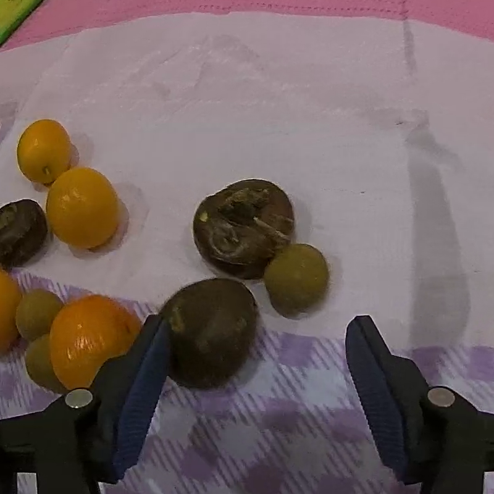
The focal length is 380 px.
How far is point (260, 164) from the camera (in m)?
0.190
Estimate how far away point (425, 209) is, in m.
0.164
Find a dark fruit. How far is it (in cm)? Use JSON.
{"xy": [210, 318], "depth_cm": 12.2}
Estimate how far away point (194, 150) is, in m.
0.201
